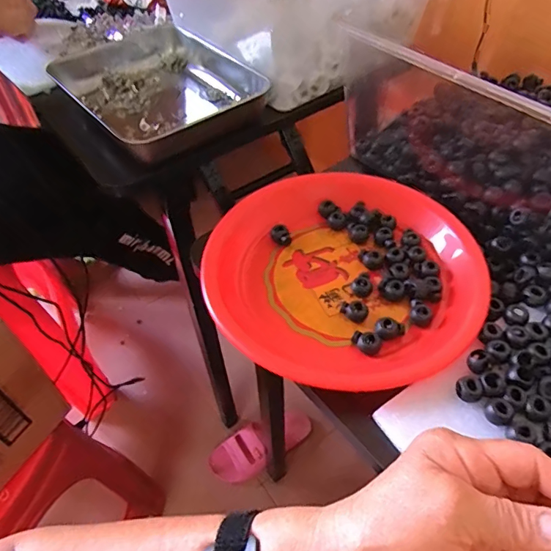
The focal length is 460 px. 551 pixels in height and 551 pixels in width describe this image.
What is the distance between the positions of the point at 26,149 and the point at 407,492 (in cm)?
77.9

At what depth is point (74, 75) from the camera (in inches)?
24.73

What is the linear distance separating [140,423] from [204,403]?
0.151m

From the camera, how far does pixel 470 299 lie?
0.365 m

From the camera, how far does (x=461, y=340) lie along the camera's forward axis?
0.342m

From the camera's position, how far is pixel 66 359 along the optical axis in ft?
2.901

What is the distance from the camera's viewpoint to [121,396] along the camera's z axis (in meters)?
1.074

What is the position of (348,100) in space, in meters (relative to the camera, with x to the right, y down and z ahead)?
(0.098, -0.236, 0.625)

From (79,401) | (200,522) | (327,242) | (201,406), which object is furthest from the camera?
(201,406)

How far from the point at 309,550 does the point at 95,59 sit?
0.639m

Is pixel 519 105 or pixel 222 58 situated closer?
pixel 519 105

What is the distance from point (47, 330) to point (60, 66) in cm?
44.7

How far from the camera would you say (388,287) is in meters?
0.384

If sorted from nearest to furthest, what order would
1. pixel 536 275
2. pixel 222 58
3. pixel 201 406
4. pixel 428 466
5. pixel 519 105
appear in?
pixel 428 466 < pixel 519 105 < pixel 536 275 < pixel 222 58 < pixel 201 406

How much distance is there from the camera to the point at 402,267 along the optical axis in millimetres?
400

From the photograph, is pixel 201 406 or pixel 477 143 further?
pixel 201 406

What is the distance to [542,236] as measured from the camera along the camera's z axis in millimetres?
391

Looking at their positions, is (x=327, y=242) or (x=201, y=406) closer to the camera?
(x=327, y=242)

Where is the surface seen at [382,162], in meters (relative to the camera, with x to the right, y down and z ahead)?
(0.113, -0.120, 0.491)

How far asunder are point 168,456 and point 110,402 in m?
0.182

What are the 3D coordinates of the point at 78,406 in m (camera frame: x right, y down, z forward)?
(-0.412, 0.273, 0.969)

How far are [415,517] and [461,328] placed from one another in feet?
0.540

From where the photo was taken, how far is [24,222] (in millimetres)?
792
